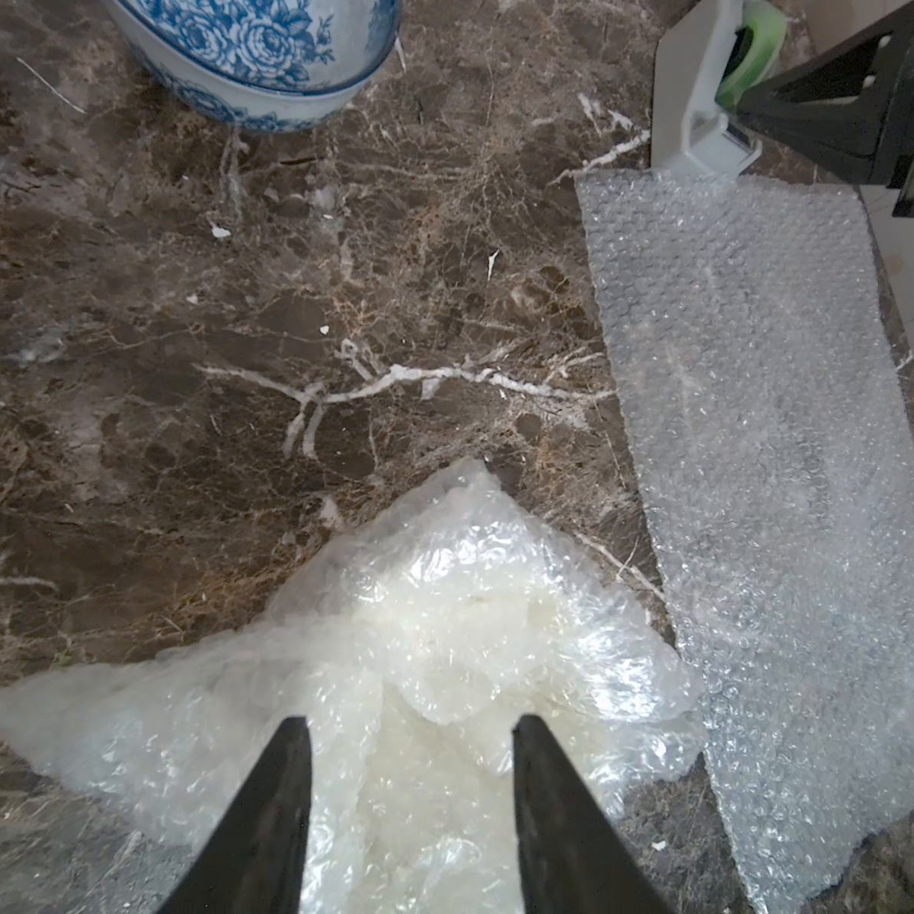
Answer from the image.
<question>What's the planar correction from the current tool axis to the blue-patterned bowl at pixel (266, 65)?</question>
<answer>Move 0.063 m left and 0.131 m up.</answer>
<question>remaining end effector advance to the blue-patterned bowl?</question>
<answer>The blue-patterned bowl is 0.213 m ahead.</answer>
